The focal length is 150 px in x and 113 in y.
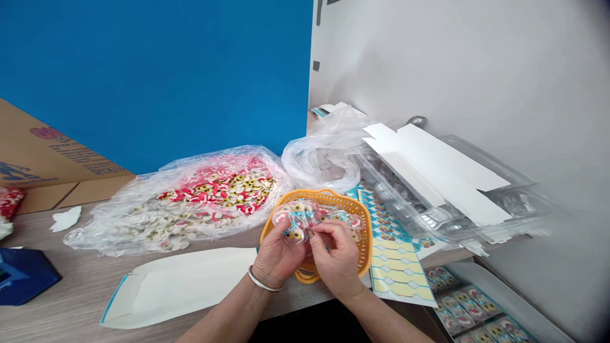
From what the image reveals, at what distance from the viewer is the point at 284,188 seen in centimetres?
46.8

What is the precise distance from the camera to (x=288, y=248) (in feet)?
0.91

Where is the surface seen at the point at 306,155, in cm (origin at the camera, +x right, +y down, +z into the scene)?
(2.1, -7.1, 51.3)

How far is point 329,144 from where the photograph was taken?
1.723 ft

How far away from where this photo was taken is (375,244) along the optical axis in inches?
15.49

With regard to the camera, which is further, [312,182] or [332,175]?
[332,175]

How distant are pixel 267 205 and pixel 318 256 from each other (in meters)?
0.25

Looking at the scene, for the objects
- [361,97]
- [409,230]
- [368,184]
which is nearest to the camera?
[409,230]

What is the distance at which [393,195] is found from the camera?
423mm

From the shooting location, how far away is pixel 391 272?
344mm

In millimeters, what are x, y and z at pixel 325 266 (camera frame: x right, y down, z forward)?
(38, 190, 223)

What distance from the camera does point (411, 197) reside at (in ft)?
1.39

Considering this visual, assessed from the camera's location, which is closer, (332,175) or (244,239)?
(244,239)

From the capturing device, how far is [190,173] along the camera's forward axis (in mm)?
503

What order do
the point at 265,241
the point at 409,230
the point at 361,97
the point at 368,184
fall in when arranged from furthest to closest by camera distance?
the point at 361,97 → the point at 368,184 → the point at 409,230 → the point at 265,241

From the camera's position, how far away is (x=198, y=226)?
40.1cm

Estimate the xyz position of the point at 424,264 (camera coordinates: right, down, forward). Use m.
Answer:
(0.304, 0.305, 0.362)

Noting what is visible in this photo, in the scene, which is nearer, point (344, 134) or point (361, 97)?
point (344, 134)

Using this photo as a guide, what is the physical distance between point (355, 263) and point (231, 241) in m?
0.34

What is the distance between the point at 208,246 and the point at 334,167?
0.53m

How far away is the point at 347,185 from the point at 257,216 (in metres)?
0.31

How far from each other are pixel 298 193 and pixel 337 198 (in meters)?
0.11

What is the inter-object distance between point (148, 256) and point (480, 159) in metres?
0.95
